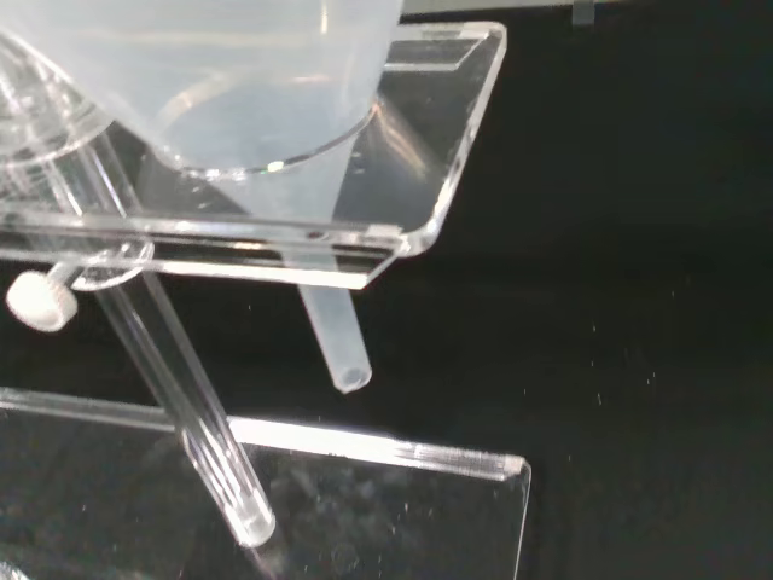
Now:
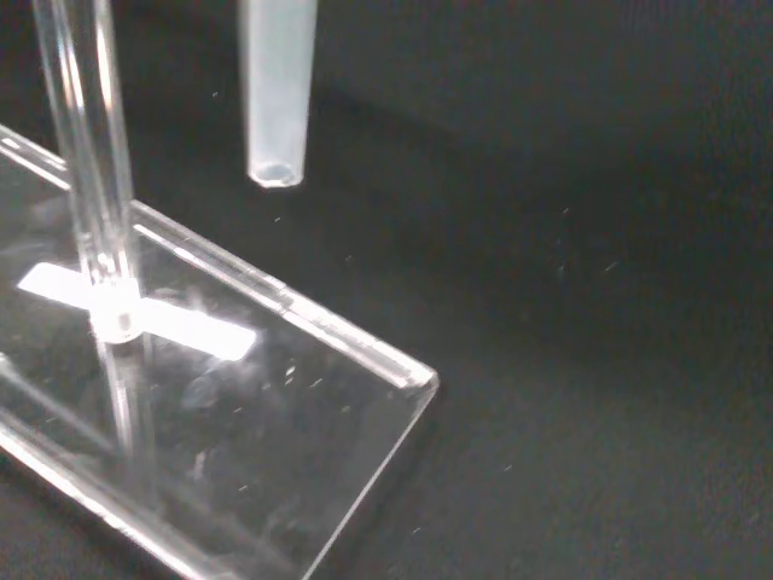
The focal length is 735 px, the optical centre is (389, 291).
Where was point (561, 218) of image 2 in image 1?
[589, 349]
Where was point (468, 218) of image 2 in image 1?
[495, 375]
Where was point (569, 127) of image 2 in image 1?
[584, 243]
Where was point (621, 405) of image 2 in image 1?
[682, 554]
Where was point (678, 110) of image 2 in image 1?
[696, 188]
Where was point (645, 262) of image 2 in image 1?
[685, 377]
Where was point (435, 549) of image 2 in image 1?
out of view
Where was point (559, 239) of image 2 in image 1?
[591, 374]
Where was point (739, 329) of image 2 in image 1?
out of view
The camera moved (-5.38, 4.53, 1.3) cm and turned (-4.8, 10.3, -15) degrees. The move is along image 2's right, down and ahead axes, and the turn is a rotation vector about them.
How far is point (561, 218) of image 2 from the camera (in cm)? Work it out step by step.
Same point in image 1: (589, 349)
Lens distortion: small
With the camera's turn undone = (589, 349) rotated by (4.8, -10.3, 15) degrees = (440, 318)
Parallax in x = 440 − 561 = -121 px
Pixels from centre = 440 − 389 = 51 px
Depth = (focal length × move right − pixels from centre × move ahead) / parallax = (735 × (-5.38) − 51 × 1.3) / (-121) = (-3954.3 − 66.3) / (-121) = -4020.6 / (-121) = 33.2 cm
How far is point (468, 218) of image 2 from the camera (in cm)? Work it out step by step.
Same point in image 1: (495, 375)
Lens distortion: small
With the camera's turn undone = (495, 375) rotated by (4.8, -10.3, 15) degrees = (346, 320)
Parallax in x = 346 − 468 = -122 px
Pixels from centre = 346 − 389 = -43 px
Depth = (focal length × move right − pixels from centre × move ahead) / parallax = (735 × (-5.38) − (-43) × 1.3) / (-122) = (-3954.3 − (-55.9)) / (-122) = -3898.4 / (-122) = 32.0 cm
